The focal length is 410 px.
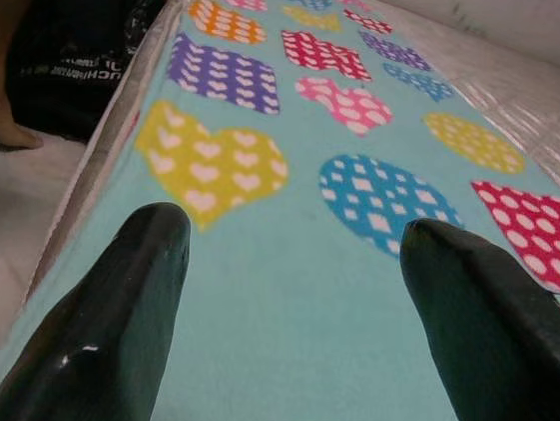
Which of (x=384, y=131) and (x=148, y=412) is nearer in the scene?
(x=148, y=412)

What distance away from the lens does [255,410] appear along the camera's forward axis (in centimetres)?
17.1

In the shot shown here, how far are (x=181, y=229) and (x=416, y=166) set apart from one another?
0.357 meters

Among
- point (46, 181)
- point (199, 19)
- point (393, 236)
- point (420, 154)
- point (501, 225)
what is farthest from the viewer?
point (46, 181)

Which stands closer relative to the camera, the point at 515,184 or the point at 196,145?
the point at 196,145

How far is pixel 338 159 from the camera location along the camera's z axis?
0.367 meters

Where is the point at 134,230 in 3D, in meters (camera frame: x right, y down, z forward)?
(-0.030, 0.004, 0.082)

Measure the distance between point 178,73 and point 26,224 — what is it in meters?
0.539

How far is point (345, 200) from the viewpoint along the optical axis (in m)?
0.318

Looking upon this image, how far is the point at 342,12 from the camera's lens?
86.3cm

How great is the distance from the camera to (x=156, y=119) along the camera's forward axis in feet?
0.994

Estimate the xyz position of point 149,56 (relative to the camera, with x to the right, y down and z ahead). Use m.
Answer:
(-0.135, -0.159, 0.413)

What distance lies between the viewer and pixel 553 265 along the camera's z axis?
0.352 metres

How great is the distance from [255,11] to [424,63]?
34.8cm

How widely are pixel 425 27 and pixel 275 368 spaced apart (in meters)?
1.183

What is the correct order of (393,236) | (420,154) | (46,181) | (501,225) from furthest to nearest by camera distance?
(46,181)
(420,154)
(501,225)
(393,236)

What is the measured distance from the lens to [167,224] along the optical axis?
8.9 centimetres

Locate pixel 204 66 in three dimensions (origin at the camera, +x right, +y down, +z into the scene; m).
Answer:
(-0.080, -0.152, 0.423)

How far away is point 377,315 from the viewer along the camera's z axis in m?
0.236

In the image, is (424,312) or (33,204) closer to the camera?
(424,312)

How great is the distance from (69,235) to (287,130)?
223 millimetres

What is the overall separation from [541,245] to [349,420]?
0.288 m

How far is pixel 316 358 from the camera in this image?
20.0 centimetres
